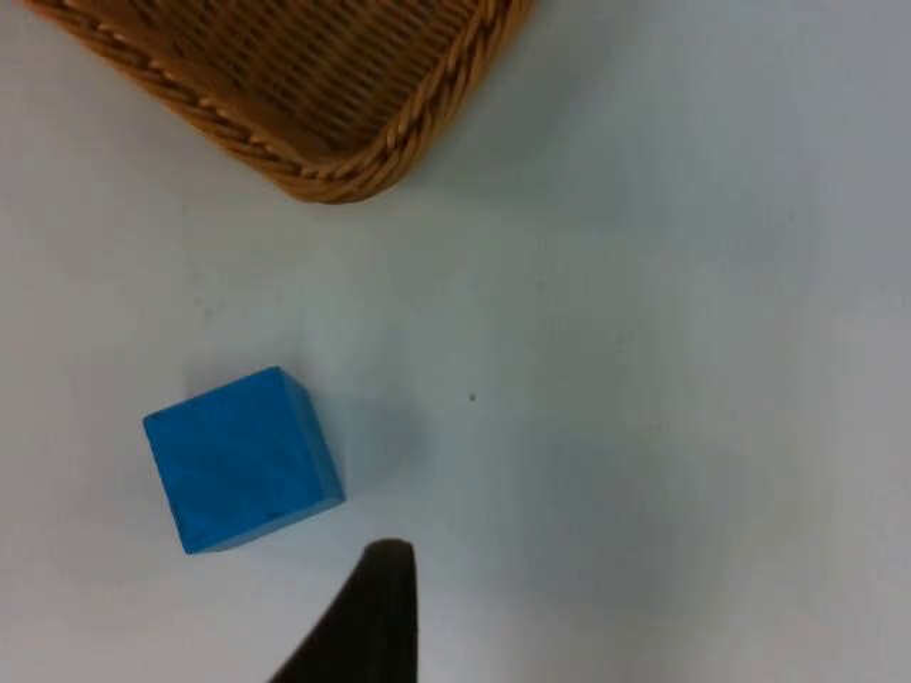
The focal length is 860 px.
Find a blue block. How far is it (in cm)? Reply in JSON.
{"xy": [242, 454], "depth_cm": 29.5}
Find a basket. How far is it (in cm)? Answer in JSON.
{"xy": [330, 96], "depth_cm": 35.8}
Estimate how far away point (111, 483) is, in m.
0.344
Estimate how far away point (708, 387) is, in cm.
34.2
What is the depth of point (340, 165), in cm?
29.5
